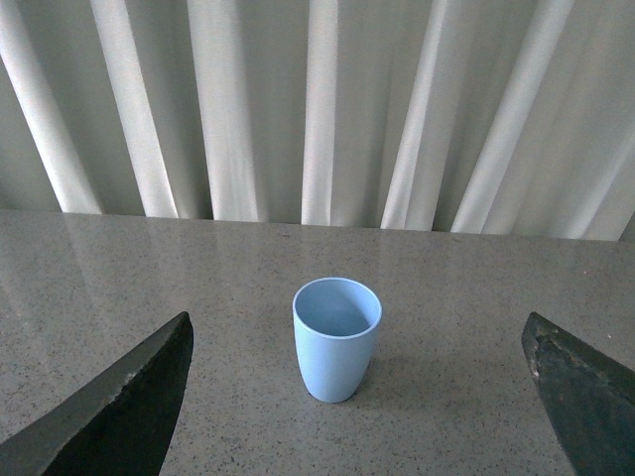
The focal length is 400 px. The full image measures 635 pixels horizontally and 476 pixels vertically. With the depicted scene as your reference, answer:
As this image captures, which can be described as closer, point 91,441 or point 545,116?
point 91,441

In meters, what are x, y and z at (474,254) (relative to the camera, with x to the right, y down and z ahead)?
(0.246, 0.016, 0.615)

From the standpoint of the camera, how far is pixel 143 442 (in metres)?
0.077

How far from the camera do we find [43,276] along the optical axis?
1.768 feet

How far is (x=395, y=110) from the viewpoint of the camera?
1.934 feet

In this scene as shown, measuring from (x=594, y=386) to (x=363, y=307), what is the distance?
0.992 ft

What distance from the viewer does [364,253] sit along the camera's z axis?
23.97 inches

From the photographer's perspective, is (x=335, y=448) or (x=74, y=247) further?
(x=74, y=247)

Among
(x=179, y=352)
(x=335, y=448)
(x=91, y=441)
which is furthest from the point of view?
(x=335, y=448)

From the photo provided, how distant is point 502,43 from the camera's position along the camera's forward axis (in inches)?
20.90

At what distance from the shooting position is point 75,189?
0.668 meters

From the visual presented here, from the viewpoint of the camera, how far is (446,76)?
0.518m

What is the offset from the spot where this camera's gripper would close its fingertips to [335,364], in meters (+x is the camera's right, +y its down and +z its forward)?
(0.007, 0.080, 0.232)

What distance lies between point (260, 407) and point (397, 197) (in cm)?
39.2

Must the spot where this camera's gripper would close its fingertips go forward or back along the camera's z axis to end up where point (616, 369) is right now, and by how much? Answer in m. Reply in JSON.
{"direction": "back", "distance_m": 0.024}

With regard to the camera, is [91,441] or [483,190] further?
[483,190]

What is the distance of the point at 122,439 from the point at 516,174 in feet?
2.120

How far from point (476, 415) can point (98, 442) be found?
0.387 metres

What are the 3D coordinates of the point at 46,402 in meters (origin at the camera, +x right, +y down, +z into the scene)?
(-0.258, 0.150, 0.373)

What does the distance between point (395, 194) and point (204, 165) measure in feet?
1.066

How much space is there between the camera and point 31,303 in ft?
1.611

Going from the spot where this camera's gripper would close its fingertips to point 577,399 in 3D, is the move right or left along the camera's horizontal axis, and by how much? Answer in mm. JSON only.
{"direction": "right", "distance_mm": 45}

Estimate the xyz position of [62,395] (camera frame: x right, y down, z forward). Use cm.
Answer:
(-24.7, 14.6, 38.0)

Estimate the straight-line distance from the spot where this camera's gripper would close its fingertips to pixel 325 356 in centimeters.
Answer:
23.7

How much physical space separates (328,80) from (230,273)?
293mm

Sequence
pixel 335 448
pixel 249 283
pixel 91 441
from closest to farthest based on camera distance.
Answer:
pixel 91 441 → pixel 335 448 → pixel 249 283

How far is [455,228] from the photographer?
67.6 centimetres
